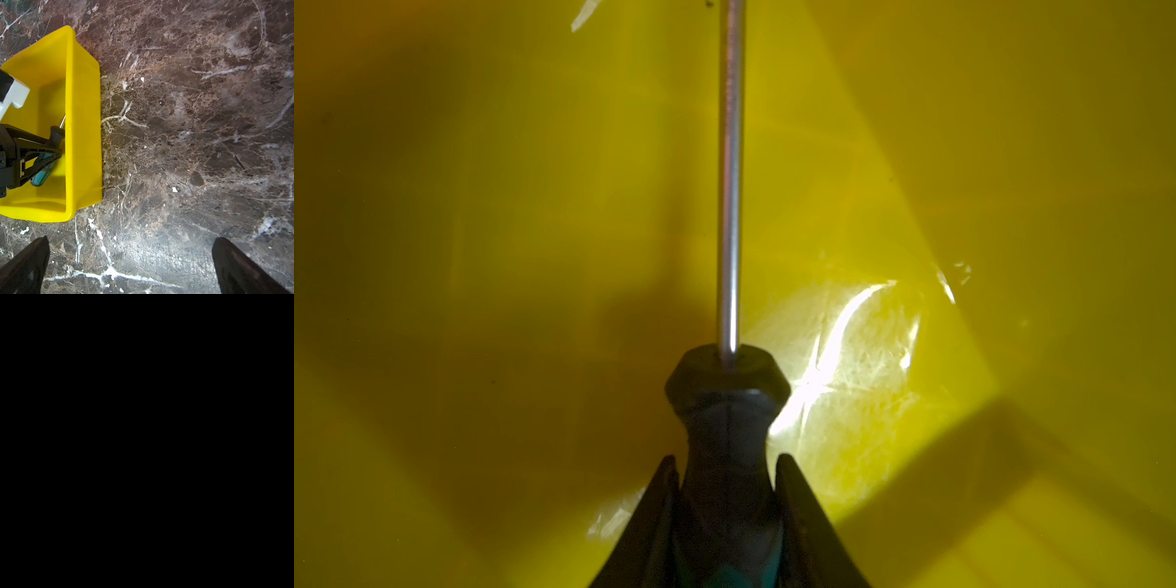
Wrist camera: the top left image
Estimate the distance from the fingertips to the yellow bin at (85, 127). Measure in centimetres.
Approximately 16.3 cm.
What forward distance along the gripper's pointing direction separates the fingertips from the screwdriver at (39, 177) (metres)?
Approximately 0.160 m.
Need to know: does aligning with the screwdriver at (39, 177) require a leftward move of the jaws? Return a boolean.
True
